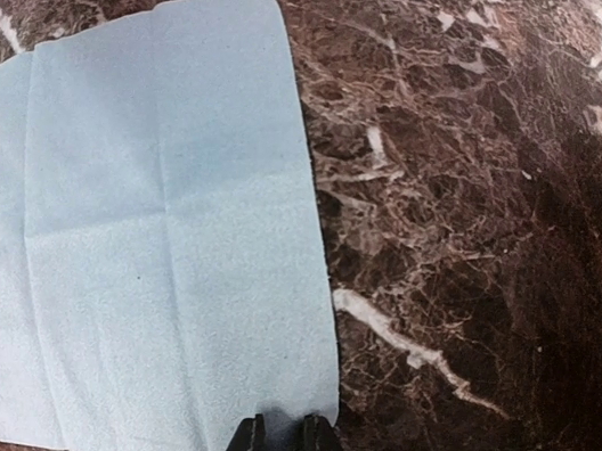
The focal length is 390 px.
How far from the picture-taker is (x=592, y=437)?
0.302 ft

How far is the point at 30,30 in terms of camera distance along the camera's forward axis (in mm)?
107

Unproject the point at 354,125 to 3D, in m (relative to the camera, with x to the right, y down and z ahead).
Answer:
(0.014, -0.027, 0.102)

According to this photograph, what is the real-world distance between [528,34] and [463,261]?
0.261 ft

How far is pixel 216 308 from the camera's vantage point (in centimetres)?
9.8

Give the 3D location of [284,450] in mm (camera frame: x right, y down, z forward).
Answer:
(-3, 52, 80)

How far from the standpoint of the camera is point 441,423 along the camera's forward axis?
9.4cm

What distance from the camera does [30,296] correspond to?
0.10 m

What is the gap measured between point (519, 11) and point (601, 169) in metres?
0.06

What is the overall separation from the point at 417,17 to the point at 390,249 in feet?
0.23

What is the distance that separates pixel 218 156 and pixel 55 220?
0.175 ft

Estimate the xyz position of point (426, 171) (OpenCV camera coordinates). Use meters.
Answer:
(0.034, -0.014, 0.100)

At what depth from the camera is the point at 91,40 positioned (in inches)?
4.16

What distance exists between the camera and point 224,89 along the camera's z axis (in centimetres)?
10.3

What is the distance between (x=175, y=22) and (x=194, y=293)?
82mm

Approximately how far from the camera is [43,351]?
97mm

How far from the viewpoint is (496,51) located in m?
0.10

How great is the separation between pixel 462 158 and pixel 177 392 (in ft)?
0.33
